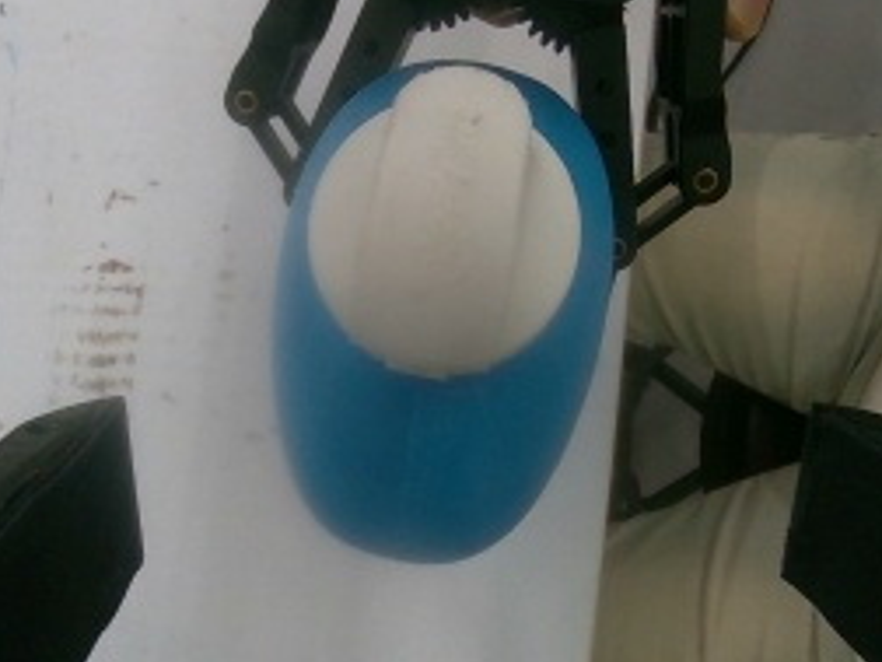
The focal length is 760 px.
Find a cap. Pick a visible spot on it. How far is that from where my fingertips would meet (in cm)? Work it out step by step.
Where the fingertips would meet: pixel (453, 427), depth ≈ 11.2 cm
Cap: pixel (442, 225), depth ≈ 8.9 cm
Forward = object depth − fingertip depth = 8.9 − 11.2 = -2.3 cm
Right of the fingertips ≈ -0.3 cm
Down from the fingertips ≈ -2.5 cm
Total distance = √(forward² + right² + down²) = √((-2.3)² + (-0.3)² + (-2.5)²) = 3.4 cm
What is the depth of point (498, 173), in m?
0.09
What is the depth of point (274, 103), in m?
0.16
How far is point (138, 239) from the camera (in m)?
0.36
